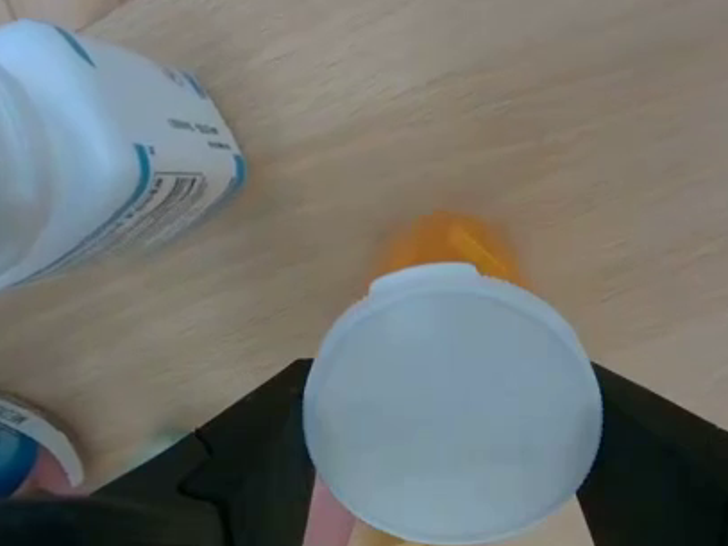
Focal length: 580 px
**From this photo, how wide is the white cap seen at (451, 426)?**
Roughly 43 mm.

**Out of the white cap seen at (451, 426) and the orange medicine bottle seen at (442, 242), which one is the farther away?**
The orange medicine bottle.

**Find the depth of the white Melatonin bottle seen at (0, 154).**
Roughly 79 mm.

